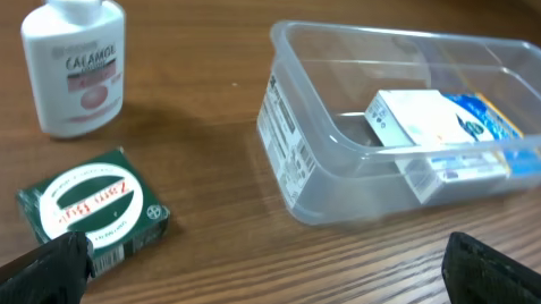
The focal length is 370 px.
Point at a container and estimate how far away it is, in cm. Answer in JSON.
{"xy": [339, 62], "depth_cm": 32.4}
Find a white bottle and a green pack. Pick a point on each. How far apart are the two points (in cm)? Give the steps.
White bottle: at (72, 28), depth ≈ 21.2 cm
Green pack: at (94, 200), depth ≈ 21.4 cm
Gap in the image plane ≈ 10.0 cm
Depth gap = 21.4 - 21.2 = 0.2 cm
Distance = √(gap in the image plane² + depth gap²) = √(10.0² + 0.2²) = 10.0 cm
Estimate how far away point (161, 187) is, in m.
0.262
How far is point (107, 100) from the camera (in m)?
0.269
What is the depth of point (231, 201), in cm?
27.0
